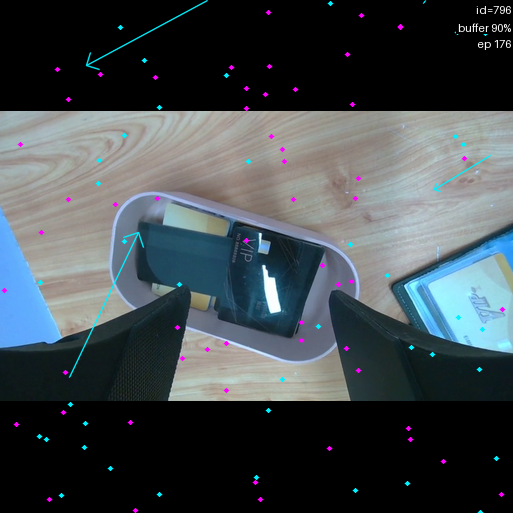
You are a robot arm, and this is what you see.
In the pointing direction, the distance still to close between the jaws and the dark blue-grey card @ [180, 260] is 61 mm.
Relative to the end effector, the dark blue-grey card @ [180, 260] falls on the left.
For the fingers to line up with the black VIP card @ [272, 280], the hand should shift 9 mm to the right.
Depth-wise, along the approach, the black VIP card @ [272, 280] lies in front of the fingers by 44 mm.
